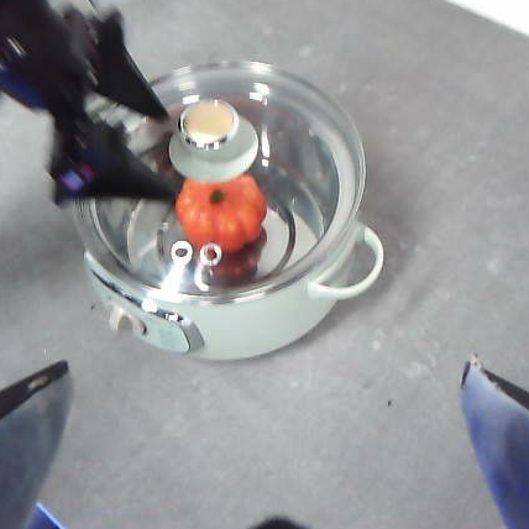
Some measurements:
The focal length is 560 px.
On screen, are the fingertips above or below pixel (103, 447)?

The fingertips appear above pixel (103, 447) in the image.

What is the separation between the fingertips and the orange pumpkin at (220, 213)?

From the fingertips, the distance to the orange pumpkin at (220, 213) comes to 353mm.

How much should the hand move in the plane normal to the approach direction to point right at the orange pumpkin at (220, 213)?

To line the gripper up with the orange pumpkin at (220, 213) in its own frame, it should move 41mm to the left and 55mm down.

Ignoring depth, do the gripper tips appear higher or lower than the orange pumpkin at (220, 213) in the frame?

The gripper tips are lower in the frame.

